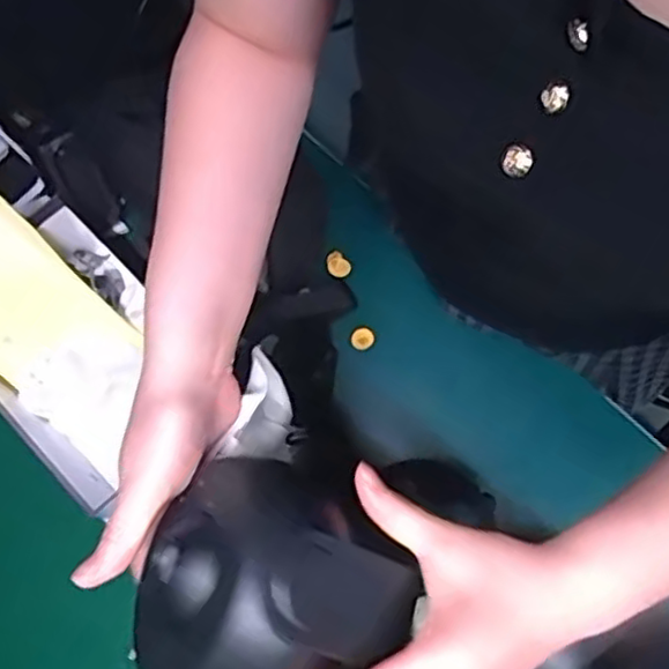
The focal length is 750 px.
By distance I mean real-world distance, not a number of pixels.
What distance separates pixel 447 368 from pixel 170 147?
0.348 metres

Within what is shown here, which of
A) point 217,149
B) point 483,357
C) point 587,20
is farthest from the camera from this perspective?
point 483,357

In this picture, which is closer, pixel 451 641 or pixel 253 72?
pixel 451 641

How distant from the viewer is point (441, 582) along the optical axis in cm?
33.4

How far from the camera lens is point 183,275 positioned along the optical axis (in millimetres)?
391

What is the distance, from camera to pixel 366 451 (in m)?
0.681

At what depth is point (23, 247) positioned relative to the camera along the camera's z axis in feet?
2.023

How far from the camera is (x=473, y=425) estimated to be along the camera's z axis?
66.1cm

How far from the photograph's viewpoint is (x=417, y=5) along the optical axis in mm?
278

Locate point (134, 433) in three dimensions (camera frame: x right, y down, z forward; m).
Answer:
(-0.098, 0.049, 0.372)

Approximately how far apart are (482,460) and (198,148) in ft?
1.248

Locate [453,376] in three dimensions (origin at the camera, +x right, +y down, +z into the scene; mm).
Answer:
(108, 38, 675)

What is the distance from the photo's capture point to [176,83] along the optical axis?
1.394 ft

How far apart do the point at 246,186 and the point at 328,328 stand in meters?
0.283

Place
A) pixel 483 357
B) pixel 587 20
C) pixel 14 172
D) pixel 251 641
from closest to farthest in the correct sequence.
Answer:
pixel 587 20 < pixel 251 641 < pixel 483 357 < pixel 14 172

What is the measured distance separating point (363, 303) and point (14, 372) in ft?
0.996

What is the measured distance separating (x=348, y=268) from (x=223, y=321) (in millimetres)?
310

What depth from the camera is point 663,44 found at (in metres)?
0.234

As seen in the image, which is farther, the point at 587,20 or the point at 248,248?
the point at 248,248

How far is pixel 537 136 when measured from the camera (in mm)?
279

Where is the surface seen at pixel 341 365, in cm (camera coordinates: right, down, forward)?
(0.7, 2.9, 69.1)

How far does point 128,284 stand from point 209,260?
320mm

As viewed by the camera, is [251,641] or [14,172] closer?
[251,641]
